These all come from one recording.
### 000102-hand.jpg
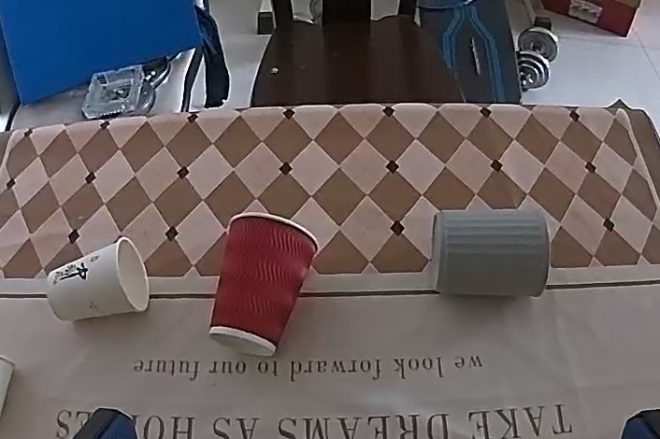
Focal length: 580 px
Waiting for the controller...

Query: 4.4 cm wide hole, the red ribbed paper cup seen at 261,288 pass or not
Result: no
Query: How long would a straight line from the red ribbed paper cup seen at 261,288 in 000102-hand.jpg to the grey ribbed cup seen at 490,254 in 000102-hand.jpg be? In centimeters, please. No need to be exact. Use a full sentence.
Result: Measured in 3D, the distance from the red ribbed paper cup seen at 261,288 in 000102-hand.jpg to the grey ribbed cup seen at 490,254 in 000102-hand.jpg is 20 cm.
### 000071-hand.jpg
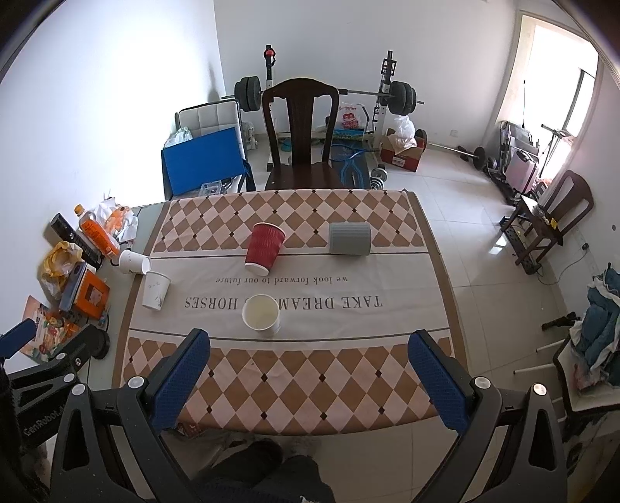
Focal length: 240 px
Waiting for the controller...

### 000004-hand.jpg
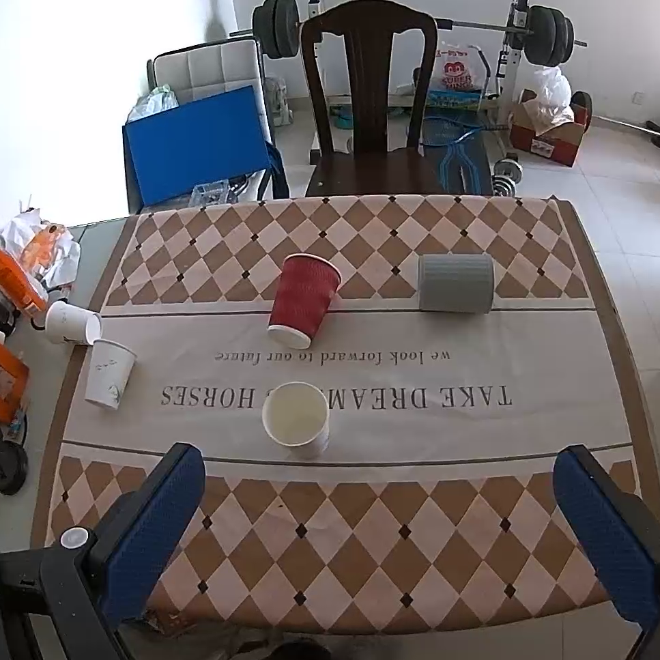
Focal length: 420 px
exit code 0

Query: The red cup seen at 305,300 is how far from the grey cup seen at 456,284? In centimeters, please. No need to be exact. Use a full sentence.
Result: The grey cup seen at 456,284 and the red cup seen at 305,300 sit about 20 cm from each other.
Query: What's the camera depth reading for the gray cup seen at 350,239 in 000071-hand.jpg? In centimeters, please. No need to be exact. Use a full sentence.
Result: The gray cup seen at 350,239 in 000071-hand.jpg is at a depth of 56 cm.
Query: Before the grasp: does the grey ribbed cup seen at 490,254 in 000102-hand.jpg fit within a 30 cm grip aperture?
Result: yes
